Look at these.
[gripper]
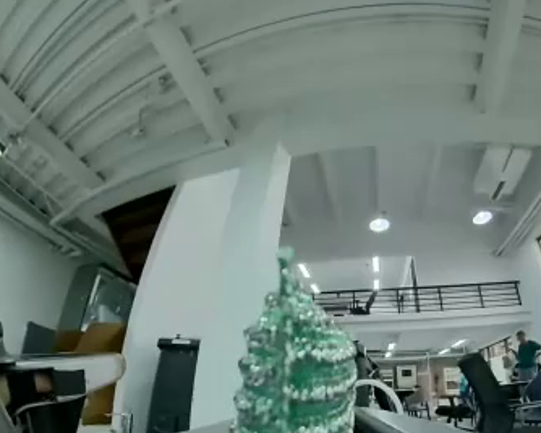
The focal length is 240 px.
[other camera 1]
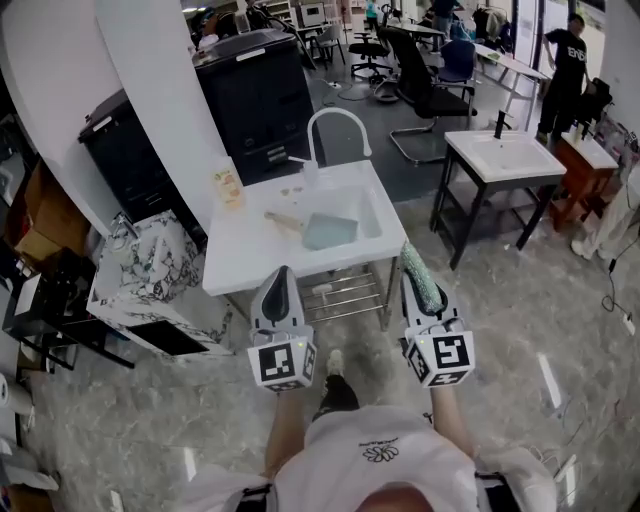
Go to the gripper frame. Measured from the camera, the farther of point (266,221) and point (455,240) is point (455,240).
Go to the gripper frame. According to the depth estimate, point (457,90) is 138 centimeters from the camera.
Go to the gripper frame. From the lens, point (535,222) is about 347 centimeters away.
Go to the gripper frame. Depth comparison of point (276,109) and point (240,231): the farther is point (276,109).
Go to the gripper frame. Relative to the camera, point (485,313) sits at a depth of 380 centimeters.
